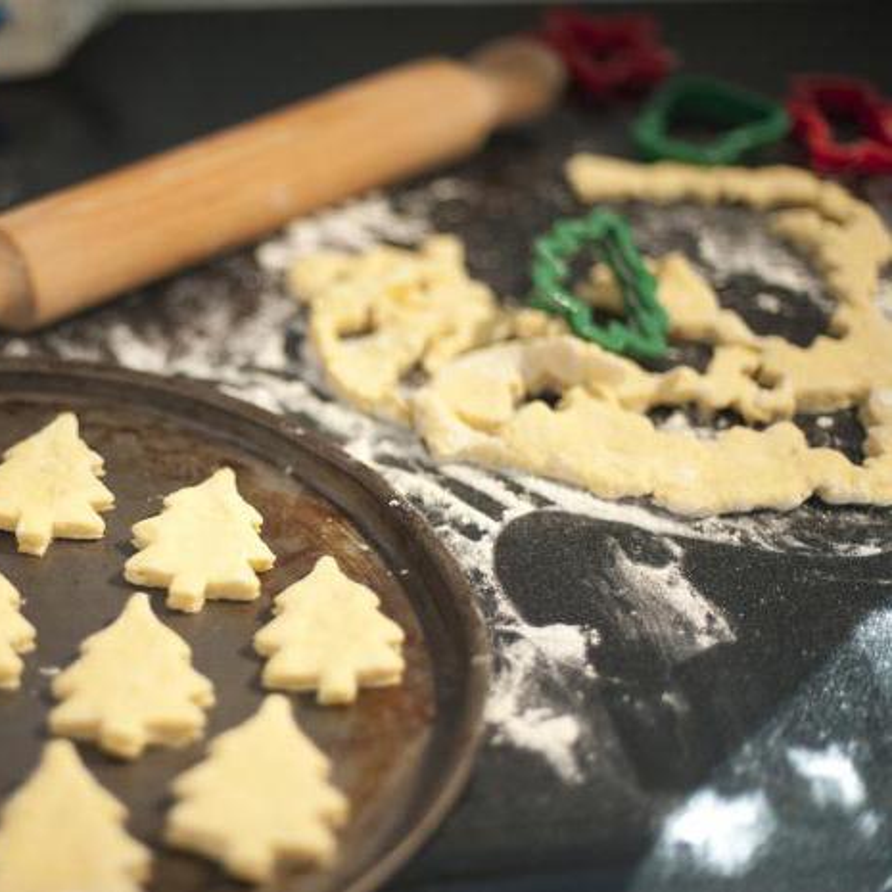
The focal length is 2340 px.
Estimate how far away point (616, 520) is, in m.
0.91
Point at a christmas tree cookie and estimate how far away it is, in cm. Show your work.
Position in the image: (259, 798)
Endpoints: (188, 850), (321, 752)
Apparent size = √((321 - 188)² + (850 - 752)²) = 165 px
Physical size ≈ 5.4 cm
Distance from the camera = focal length · physical size / apparent size = 2340 · 5.4 / 165 = 76.6 cm
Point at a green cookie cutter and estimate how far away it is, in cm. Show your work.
Position in the image: (624, 271)
Endpoints: (553, 227), (660, 355)
Apparent size = √((660 - 553)² + (355 - 227)²) = 167 px
Physical size ≈ 7.2 cm
Distance from the camera = focal length · physical size / apparent size = 2340 · 7.2 / 167 = 100.9 cm
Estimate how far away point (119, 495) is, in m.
0.90
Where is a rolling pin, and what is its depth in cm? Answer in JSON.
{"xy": [196, 200], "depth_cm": 101.8}
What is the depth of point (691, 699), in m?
0.83
